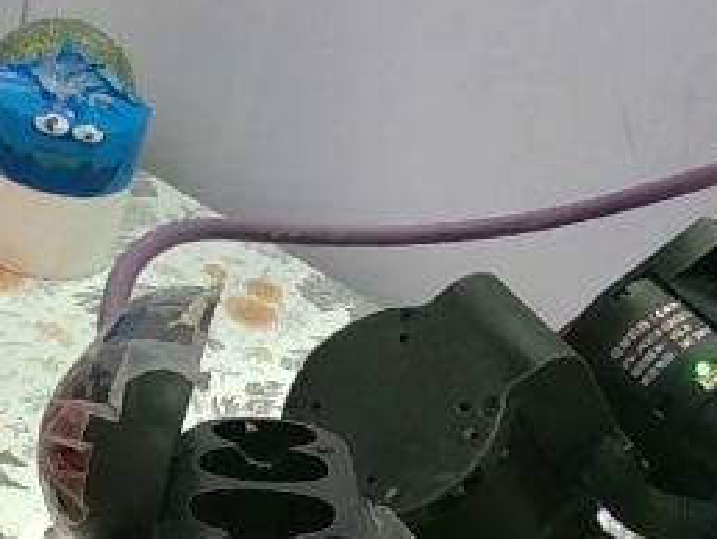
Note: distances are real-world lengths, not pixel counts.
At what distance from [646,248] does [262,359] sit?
0.946 feet

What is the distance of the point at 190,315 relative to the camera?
0.393 ft

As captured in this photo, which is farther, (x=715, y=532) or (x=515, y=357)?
(x=715, y=532)

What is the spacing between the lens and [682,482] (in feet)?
0.959

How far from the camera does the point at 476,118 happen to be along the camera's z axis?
0.840m

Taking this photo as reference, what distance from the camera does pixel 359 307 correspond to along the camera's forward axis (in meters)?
0.857

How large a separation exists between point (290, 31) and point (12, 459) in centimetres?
46.1

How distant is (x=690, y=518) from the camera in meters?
0.285

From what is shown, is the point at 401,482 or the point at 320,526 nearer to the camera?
the point at 320,526

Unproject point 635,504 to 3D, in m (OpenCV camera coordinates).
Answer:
(0.071, 0.061, 0.282)

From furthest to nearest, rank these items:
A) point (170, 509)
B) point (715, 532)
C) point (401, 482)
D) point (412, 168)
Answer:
point (412, 168)
point (715, 532)
point (401, 482)
point (170, 509)

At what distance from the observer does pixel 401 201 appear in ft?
2.896

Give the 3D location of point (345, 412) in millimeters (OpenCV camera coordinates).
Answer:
(-3, 34, 257)

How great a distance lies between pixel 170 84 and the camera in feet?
3.141

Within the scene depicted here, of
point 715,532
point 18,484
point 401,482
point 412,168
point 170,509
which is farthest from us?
point 412,168

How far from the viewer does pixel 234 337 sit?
0.747 metres

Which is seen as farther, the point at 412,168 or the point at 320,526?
the point at 412,168

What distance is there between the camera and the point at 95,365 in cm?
10.4

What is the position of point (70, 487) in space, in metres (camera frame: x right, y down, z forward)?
(-0.028, 0.021, 0.102)

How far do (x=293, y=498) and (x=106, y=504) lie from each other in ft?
0.096

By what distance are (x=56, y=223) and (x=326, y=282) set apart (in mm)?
238

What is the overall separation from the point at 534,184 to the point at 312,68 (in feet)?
0.666
